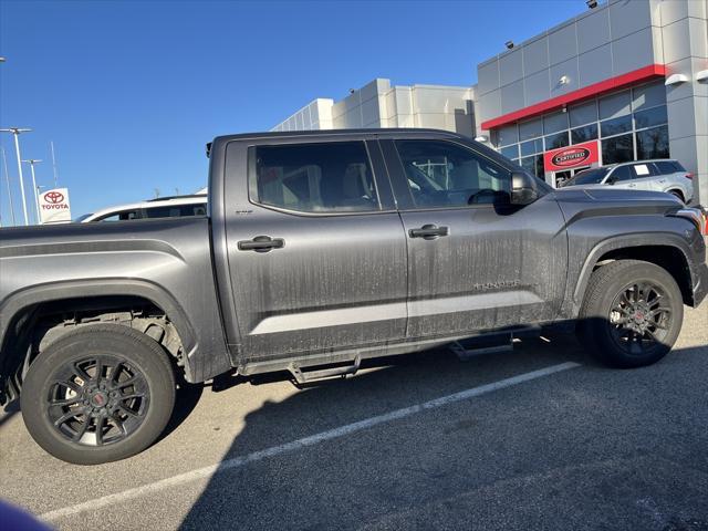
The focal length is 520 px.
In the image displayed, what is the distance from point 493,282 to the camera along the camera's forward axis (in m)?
3.74

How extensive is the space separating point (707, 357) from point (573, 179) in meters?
12.8

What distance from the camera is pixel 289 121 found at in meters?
41.1

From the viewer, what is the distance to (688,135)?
658 inches

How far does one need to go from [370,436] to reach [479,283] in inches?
51.1

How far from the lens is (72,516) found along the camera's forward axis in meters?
2.75

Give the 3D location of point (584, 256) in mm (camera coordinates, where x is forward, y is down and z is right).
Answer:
(3912, -70, 1727)

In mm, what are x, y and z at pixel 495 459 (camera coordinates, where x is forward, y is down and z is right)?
(2975, 1105, 803)

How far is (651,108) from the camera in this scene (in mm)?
17969

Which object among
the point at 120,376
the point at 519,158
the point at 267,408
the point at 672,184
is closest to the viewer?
the point at 120,376

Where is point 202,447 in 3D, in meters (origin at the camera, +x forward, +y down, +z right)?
(3.45, 1.20, -1.00)

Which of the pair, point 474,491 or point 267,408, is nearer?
point 474,491

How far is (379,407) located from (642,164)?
14.2 metres

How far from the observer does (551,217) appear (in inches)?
151

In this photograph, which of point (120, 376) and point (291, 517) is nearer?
point (291, 517)

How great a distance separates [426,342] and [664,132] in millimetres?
17842

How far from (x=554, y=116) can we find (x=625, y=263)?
63.7 feet

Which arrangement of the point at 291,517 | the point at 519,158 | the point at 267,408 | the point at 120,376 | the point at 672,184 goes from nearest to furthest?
the point at 291,517 → the point at 120,376 → the point at 267,408 → the point at 672,184 → the point at 519,158

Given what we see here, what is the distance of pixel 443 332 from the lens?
371 centimetres

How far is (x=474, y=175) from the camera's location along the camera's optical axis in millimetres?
3906

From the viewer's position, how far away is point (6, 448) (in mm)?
3676

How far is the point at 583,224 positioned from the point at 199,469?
316 centimetres

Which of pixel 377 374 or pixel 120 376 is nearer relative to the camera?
pixel 120 376
